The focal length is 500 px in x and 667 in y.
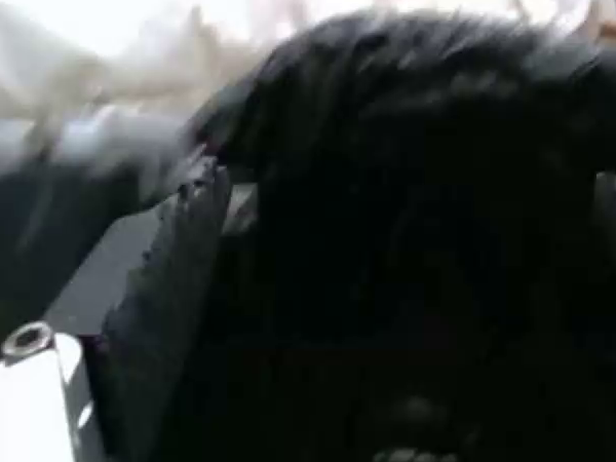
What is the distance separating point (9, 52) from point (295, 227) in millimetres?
312

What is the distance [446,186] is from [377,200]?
0.106 ft

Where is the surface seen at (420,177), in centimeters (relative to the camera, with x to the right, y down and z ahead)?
(5.2, -1.9, 22.4)

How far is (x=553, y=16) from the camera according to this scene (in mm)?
821

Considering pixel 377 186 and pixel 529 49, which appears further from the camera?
pixel 377 186

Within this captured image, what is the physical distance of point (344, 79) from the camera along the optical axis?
8.05 inches

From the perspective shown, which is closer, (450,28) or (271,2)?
(450,28)

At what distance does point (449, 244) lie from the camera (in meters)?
0.236

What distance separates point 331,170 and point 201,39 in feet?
1.069

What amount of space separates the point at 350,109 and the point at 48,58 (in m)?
0.324

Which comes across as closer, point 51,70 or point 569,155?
point 569,155

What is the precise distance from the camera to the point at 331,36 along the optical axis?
0.658ft

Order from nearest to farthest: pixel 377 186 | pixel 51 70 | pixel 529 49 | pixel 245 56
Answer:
1. pixel 529 49
2. pixel 377 186
3. pixel 51 70
4. pixel 245 56

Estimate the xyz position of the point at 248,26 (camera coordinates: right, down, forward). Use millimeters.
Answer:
(-60, -163, 534)

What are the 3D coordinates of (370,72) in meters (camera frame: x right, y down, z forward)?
(0.026, -0.050, 0.204)

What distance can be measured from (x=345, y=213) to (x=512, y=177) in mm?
77

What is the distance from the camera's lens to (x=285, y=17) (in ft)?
1.838

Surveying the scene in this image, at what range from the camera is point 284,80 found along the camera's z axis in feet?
0.657

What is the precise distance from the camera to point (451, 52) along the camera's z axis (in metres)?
0.198

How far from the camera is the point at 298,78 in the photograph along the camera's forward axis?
0.660 ft

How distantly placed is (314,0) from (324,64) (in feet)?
1.335

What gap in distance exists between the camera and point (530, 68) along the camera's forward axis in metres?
0.192

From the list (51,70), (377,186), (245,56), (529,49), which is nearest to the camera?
(529,49)
